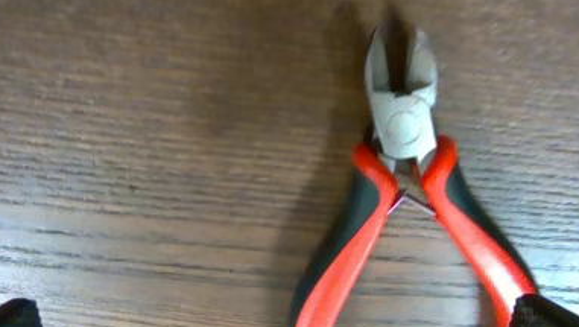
- the surface at column 20, row 128 to the surface at column 239, row 186 dist: 0.058 metres.
- distance from camera to the surface at column 306, row 297: 0.127 metres.
- farther of the surface at column 553, row 276 and the surface at column 417, row 73: The surface at column 553, row 276.
- camera depth of the surface at column 20, row 128: 0.123 metres.
- straight-line distance the surface at column 278, row 137 to the surface at column 417, row 73: 0.036 metres.
